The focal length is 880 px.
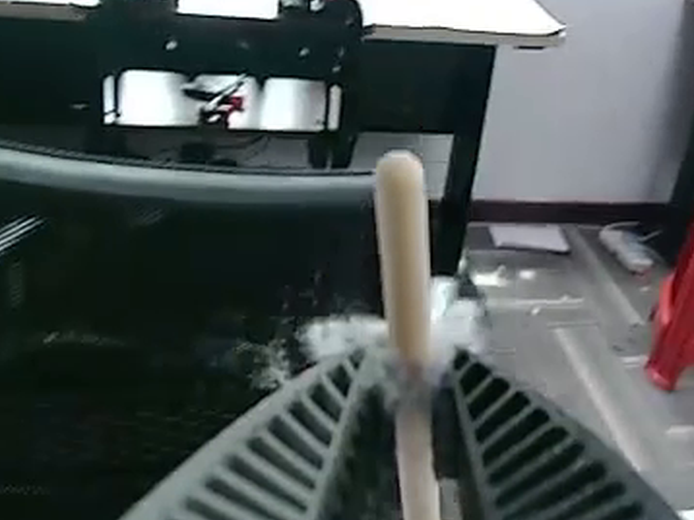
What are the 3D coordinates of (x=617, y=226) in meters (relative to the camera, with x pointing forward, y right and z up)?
(2.400, 0.752, 0.092)

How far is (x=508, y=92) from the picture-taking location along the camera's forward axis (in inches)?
85.24

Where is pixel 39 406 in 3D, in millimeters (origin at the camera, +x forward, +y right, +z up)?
(720, -234, -111)

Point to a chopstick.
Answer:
(400,235)

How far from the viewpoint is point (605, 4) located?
2.06m

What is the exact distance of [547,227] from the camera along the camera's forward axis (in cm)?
235.2

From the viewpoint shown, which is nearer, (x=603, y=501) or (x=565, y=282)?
(x=603, y=501)

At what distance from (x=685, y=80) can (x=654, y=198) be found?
354mm

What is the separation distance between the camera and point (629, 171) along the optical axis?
2.33 metres

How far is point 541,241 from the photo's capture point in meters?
2.29

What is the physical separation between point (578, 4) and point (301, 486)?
2.13 meters

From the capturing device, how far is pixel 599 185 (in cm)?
234.1

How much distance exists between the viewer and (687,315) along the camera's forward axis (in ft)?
5.95

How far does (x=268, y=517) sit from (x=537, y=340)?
6.192 ft

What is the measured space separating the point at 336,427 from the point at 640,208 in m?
2.43

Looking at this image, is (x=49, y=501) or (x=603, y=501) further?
(x=49, y=501)

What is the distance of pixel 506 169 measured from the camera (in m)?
2.29

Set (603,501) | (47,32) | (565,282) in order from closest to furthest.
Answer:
(603,501) < (47,32) < (565,282)
